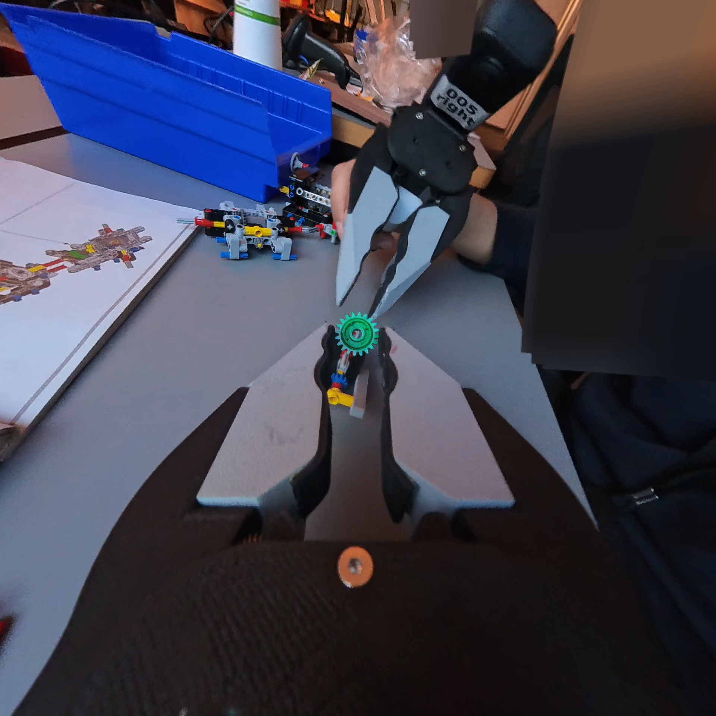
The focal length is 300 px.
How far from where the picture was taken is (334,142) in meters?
0.516

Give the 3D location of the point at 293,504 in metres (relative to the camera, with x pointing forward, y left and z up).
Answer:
(0.069, 0.015, -0.034)

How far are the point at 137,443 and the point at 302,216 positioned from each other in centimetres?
29.8

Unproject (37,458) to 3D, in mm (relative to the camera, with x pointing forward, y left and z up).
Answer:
(145, 155, -49)

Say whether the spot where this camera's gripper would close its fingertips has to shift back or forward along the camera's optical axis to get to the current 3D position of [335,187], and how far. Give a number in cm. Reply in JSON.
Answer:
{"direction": "forward", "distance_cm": 10.0}

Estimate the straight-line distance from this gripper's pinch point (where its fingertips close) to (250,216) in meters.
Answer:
0.219

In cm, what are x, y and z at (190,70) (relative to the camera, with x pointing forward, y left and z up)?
(45.0, 25.0, 43.1)

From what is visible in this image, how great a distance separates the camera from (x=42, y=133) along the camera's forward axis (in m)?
0.355

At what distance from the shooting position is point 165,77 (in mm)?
297

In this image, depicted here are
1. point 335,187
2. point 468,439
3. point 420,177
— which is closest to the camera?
point 468,439

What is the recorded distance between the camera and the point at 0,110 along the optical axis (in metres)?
0.365

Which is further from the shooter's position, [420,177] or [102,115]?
[102,115]

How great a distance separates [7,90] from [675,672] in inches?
35.66

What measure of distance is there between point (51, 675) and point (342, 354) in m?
0.173

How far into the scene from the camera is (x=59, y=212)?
262 millimetres

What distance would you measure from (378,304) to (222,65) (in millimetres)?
499

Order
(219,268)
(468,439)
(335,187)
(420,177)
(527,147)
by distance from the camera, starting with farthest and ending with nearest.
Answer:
(527,147), (219,268), (335,187), (420,177), (468,439)

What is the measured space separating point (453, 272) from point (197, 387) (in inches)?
12.53

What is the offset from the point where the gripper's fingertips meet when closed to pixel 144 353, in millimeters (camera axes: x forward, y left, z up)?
(45, 140, -12)

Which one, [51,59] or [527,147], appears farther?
[527,147]

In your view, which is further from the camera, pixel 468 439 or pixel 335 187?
pixel 335 187

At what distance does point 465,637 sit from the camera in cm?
4.3

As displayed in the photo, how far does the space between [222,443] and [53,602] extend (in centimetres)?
11.8

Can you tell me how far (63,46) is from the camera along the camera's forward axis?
0.302 metres

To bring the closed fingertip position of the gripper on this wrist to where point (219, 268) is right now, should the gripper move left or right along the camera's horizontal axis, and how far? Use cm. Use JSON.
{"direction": "left", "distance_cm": 12.5}

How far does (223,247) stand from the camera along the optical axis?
295 mm

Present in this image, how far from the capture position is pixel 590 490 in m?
0.248
